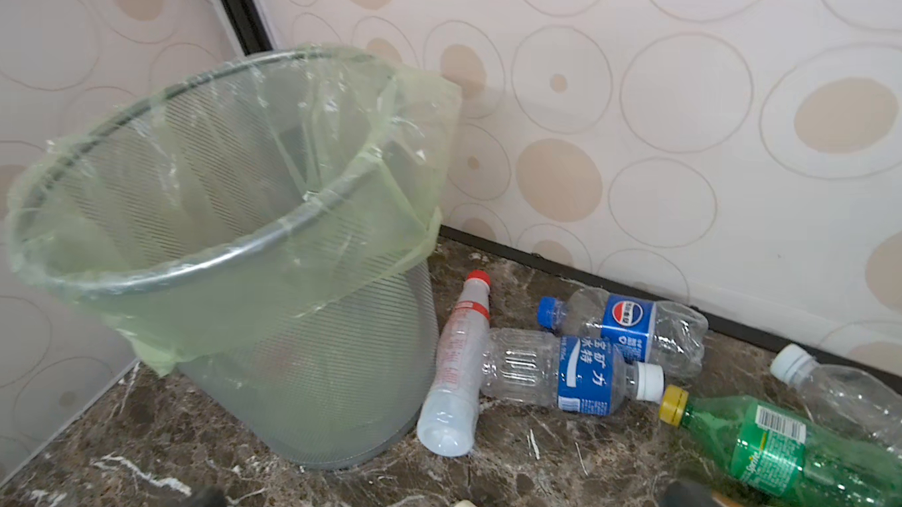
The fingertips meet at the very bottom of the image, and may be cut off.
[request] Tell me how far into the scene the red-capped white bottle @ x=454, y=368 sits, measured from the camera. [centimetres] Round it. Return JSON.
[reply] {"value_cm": 41}
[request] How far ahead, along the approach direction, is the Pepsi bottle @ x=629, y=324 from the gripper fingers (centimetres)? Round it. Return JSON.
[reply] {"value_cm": 28}
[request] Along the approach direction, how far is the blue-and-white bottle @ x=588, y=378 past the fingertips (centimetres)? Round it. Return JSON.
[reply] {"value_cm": 24}
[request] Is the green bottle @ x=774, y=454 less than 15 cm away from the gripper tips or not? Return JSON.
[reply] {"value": false}
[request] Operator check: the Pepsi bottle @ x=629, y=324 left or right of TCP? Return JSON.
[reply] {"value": "right"}
